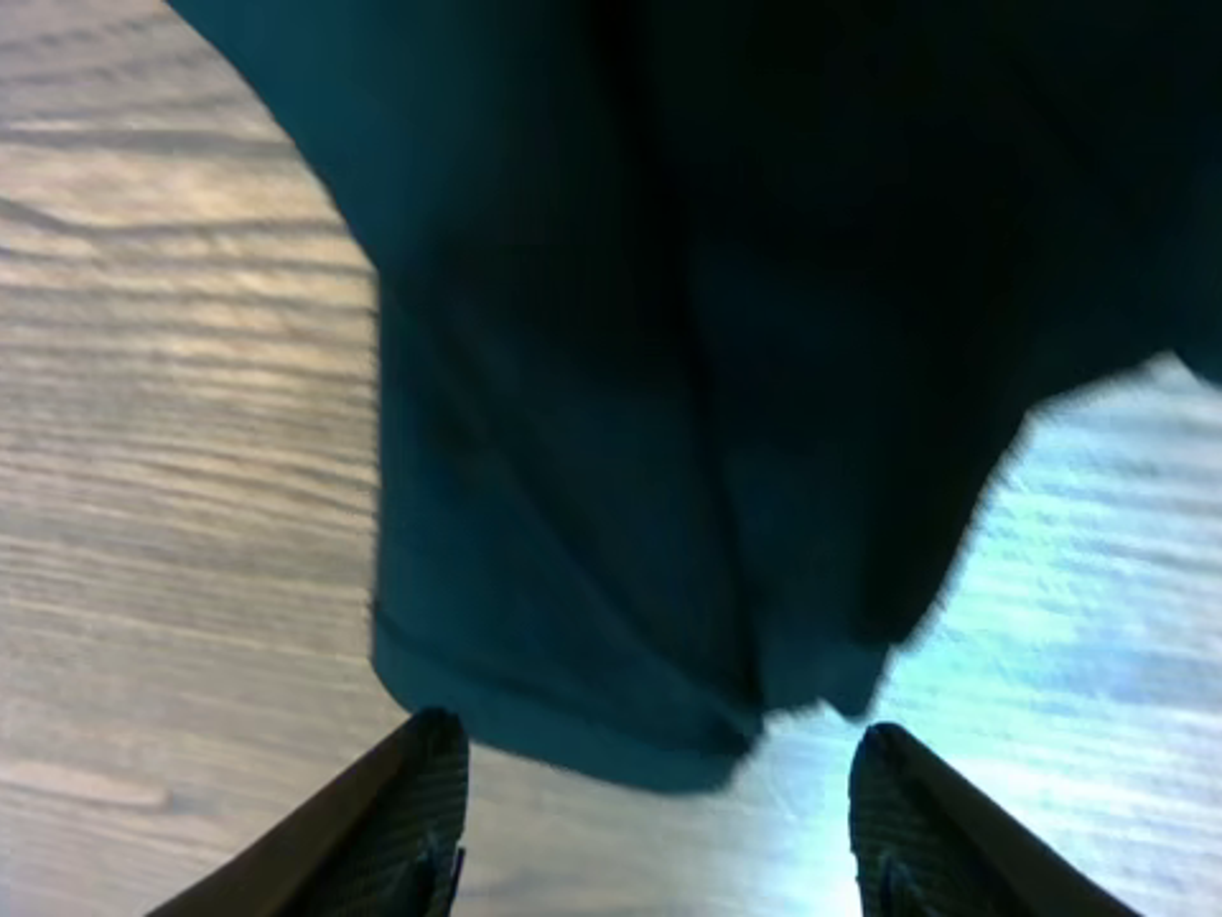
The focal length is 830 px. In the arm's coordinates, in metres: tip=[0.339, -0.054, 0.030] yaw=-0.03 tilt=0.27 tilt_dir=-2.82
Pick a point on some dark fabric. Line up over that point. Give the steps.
Dark fabric: at (767, 230)
Going straight down, the gripper lands at: (721, 562)
Error right in the picture ≈ 0.003 m
Error up in the picture ≈ 0.051 m
Picture right, in the arm's axes = (cos(yaw), sin(yaw)) = (cos(-0.03), sin(-0.03)) = (1.000, -0.030)
Picture up, in the arm's axes = (-sin(yaw), cos(yaw)) = (0.030, 1.000)
Move = error right × picture right + error up × picture up = 0.003 × (1.000, -0.030) + 0.051 × (0.030, 1.000) = (0.005, 0.051) m
Target = tip + move = (0.339, -0.054) + (0.005, 0.051) = (0.344, -0.003) m
Length of the move = √(0.005² + 0.051²) = 0.051 m
Lined up already (within 0.02 m)? 0.051 ≥ 0.02, so no
